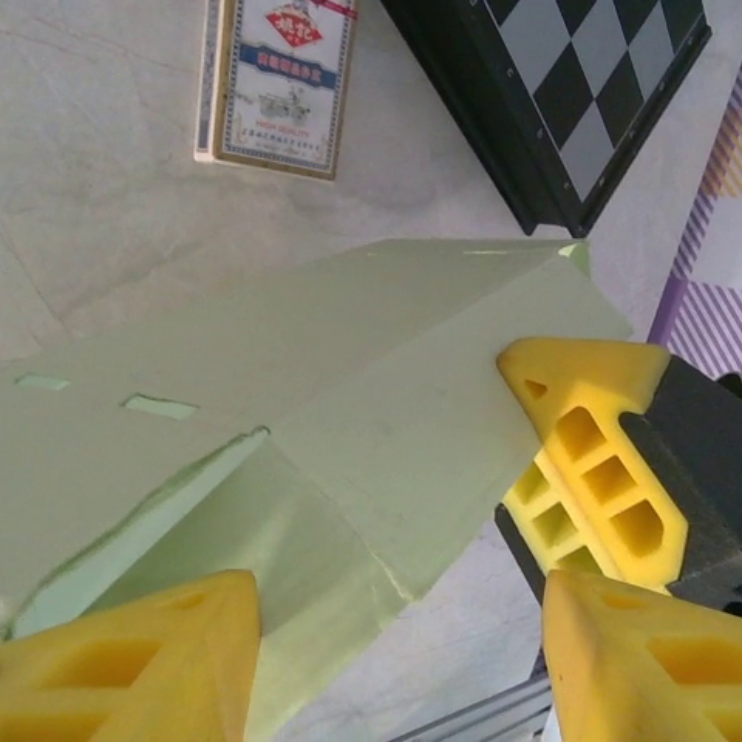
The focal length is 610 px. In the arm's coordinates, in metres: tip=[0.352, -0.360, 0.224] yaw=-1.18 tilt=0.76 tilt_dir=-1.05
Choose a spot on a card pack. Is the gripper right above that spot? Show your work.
Card pack: pixel (274, 76)
Going straight down, the gripper lands at: (377, 585)
Error right in the picture ≈ 0.098 m (measured in the arm's xy plane; from this camera angle, the point appears left of the landing spot)
Error up in the picture ≈ 0.091 m
Picture right, in the arm's axes = (cos(yaw), sin(yaw)) = (cos(-1.18), sin(-1.18)) = (0.381, -0.925)
Picture up, in the arm's axes = (-sin(yaw), cos(yaw)) = (0.925, 0.381)
Move = error right × picture right + error up × picture up = 0.098 × (0.381, -0.925) + 0.091 × (0.925, 0.381) = (0.122, -0.056) m
New position = tip + move = (0.352, -0.360) + (0.122, -0.056) = (0.474, -0.416) m
Distance to move = √(0.122² + (-0.056)²) = 0.134 m
Lined up (within 0.02 m)? 0.134 ≥ 0.02, so no
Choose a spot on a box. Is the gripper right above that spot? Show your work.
Box: pixel (359, 387)
Going straight down, the gripper lands at: (377, 585)
Error right in the picture ≈ 0.020 m (measured in the arm's xy plane; from this camera angle, the point appears left of the landing spot)
Error up in the picture ≈ 0.021 m
Picture right, in the arm's axes = (cos(yaw), sin(yaw)) = (cos(-1.18), sin(-1.18)) = (0.381, -0.925)
Picture up, in the arm's axes = (-sin(yaw), cos(yaw)) = (0.925, 0.381)
Move = error right × picture right + error up × picture up = 0.020 × (0.381, -0.925) + 0.021 × (0.925, 0.381) = (0.027, -0.010) m
New position = tip + move = (0.352, -0.360) + (0.027, -0.010) = (0.379, -0.370) m
Distance to move = √(0.027² + (-0.010)²) = 0.029 m
Lined up (within 0.02 m)? 0.029 ≥ 0.02, so no
